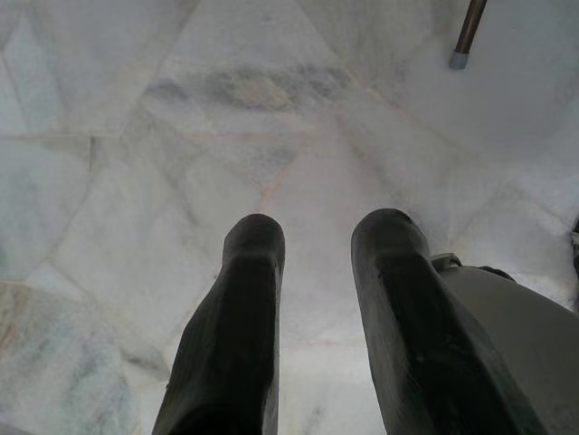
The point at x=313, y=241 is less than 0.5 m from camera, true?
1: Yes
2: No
2
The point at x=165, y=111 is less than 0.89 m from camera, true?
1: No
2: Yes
2
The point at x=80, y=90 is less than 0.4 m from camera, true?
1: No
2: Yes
1
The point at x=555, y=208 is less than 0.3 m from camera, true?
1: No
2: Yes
1
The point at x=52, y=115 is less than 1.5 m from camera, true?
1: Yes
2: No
1
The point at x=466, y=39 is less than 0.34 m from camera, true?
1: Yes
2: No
2
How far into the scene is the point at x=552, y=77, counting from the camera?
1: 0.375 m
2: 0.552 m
2
